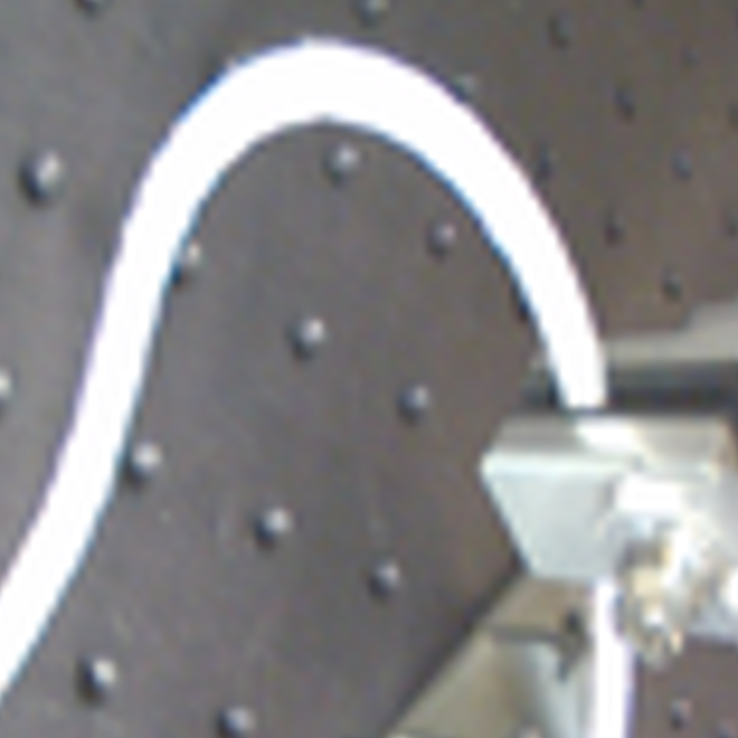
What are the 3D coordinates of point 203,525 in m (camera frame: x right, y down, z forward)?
(-0.026, 0.018, 0.155)

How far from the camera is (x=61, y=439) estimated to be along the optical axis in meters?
0.140

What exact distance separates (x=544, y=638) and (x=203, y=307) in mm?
75

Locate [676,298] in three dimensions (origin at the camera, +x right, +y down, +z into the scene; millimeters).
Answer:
(77, -14, 245)

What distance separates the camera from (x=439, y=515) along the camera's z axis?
18.7 cm

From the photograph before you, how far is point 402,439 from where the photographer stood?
0.182 meters

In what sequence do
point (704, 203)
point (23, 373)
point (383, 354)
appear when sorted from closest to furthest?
point (23, 373) → point (383, 354) → point (704, 203)

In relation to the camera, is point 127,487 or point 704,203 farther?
point 704,203

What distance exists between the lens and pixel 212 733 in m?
0.154

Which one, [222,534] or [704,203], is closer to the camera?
[222,534]

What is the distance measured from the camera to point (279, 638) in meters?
0.163

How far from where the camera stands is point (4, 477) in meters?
0.135

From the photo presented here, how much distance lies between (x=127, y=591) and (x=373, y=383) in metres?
0.054

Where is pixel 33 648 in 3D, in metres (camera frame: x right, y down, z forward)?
(-0.048, 0.030, 0.135)

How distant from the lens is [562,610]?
8.01 inches

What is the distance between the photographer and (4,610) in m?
0.125

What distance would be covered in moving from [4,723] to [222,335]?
57 mm

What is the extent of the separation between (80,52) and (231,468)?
0.054 meters

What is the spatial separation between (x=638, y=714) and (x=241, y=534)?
11.3 centimetres

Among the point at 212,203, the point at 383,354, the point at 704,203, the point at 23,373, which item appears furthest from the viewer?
the point at 704,203

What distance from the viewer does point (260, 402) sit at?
0.534 feet

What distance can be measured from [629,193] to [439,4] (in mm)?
64

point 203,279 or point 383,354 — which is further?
point 383,354
